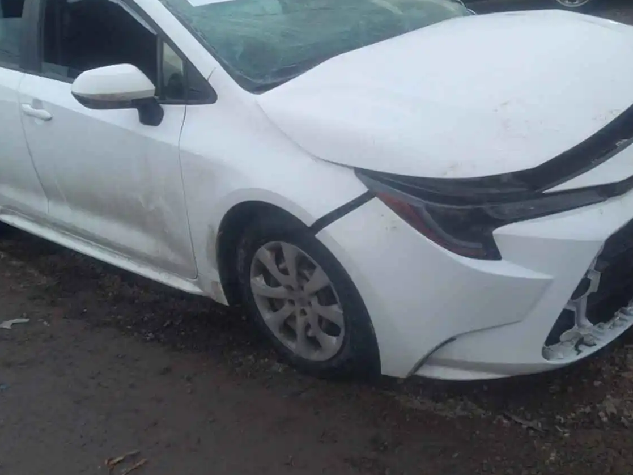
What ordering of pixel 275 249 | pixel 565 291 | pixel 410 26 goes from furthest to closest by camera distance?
1. pixel 410 26
2. pixel 275 249
3. pixel 565 291

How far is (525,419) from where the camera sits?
3.26 metres

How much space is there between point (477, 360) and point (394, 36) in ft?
5.36

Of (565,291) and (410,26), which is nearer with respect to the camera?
(565,291)

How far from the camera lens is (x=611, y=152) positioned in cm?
313

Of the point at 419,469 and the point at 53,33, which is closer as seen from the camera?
the point at 419,469

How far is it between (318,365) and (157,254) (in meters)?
0.96

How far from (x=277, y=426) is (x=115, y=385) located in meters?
0.88

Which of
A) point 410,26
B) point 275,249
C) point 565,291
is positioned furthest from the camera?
point 410,26

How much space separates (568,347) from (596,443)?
1.11 feet

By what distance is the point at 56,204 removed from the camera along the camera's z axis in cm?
466

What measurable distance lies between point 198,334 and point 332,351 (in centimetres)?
102

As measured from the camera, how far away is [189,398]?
3815 millimetres

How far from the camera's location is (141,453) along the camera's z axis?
11.5 ft

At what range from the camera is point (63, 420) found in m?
3.84

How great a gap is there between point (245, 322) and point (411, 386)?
1019mm

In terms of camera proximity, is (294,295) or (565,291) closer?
(565,291)

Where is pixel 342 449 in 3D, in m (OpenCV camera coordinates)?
(0.10, 0.76, 3.30)

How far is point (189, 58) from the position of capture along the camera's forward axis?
3734mm

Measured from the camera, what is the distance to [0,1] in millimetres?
4908

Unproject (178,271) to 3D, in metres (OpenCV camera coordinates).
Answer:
(-0.60, 0.15, 4.03)

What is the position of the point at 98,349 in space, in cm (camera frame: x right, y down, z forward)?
(-101, 52, 436)

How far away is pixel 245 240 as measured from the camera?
11.8 feet
